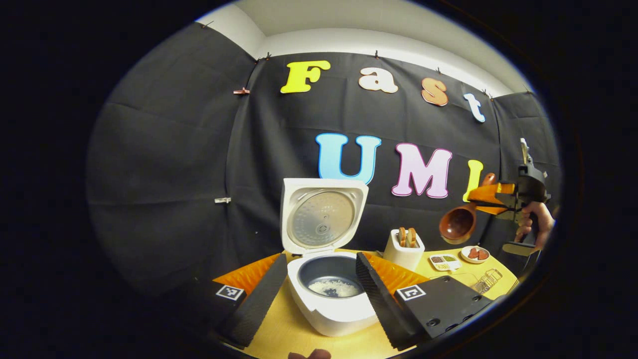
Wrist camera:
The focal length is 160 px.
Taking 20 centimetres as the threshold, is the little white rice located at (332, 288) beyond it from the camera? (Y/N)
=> Y
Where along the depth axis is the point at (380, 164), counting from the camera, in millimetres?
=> 766 millimetres
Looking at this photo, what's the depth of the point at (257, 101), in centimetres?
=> 82.1 centimetres
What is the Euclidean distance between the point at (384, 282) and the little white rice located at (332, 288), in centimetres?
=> 41.1 centimetres
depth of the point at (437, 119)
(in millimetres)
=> 673 millimetres
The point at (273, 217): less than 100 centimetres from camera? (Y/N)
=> Y
